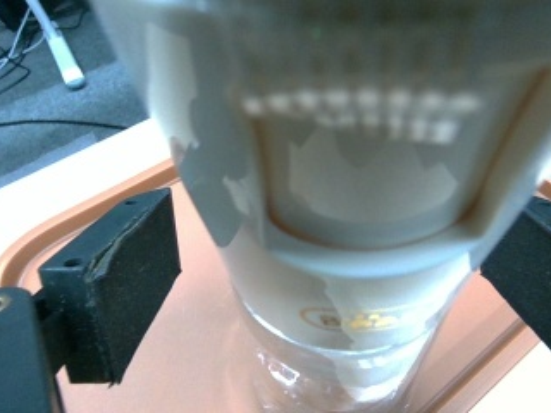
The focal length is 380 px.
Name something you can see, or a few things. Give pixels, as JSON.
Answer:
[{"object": "white bottle", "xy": [348, 198]}]

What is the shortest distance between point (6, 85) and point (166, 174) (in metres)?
1.713

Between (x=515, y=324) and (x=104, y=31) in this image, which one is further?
(x=104, y=31)

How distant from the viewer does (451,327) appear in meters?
0.153

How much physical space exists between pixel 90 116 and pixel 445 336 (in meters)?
1.478

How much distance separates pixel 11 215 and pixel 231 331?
0.267 meters

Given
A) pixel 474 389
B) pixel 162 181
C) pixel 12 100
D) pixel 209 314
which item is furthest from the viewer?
pixel 12 100

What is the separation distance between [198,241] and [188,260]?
11 mm

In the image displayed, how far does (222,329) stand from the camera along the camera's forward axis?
0.164 m

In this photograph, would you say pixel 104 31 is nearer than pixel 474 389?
No

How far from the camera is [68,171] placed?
1.156 feet

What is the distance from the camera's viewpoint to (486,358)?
143 mm

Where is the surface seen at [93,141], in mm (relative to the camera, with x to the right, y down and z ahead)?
(-610, -218, 1297)

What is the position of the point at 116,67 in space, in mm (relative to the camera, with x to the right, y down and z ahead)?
(-635, -555, 1534)

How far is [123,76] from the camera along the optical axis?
1.500 m

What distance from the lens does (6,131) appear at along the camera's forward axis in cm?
137.5

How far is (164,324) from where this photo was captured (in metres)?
0.168

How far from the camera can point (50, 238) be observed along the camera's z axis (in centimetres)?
19.5
